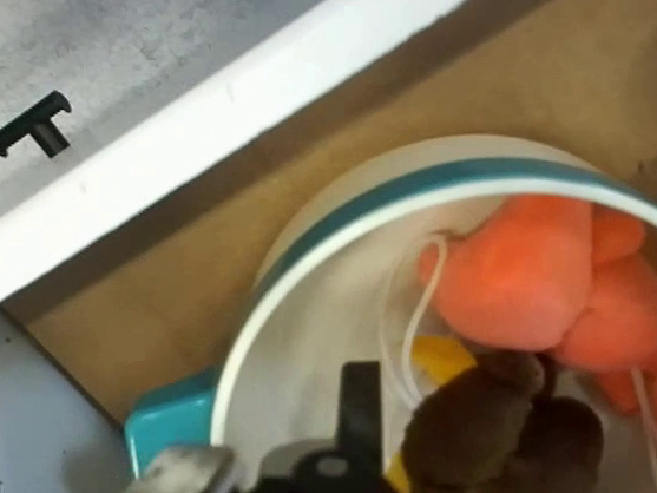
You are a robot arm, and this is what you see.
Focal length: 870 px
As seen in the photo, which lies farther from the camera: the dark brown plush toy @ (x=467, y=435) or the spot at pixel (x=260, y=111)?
dark brown plush toy @ (x=467, y=435)
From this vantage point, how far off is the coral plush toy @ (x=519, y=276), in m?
0.197
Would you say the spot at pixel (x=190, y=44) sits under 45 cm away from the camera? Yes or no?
no
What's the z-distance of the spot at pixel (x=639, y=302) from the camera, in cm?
20.2
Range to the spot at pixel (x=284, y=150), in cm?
22.6
